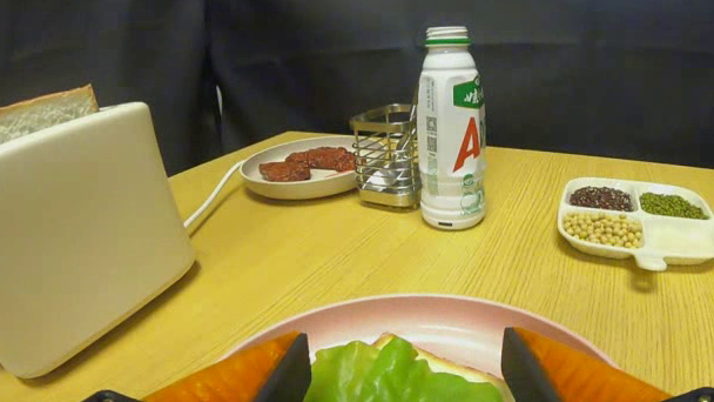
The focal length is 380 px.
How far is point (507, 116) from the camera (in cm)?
67.3
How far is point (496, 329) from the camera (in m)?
0.188
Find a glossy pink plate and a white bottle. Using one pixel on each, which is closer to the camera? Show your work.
Glossy pink plate: at (453, 326), depth ~ 20.0 cm
White bottle: at (449, 116), depth ~ 31.3 cm
Depths: 20.0 < 31.3
Closer to the camera: glossy pink plate
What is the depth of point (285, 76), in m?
0.818
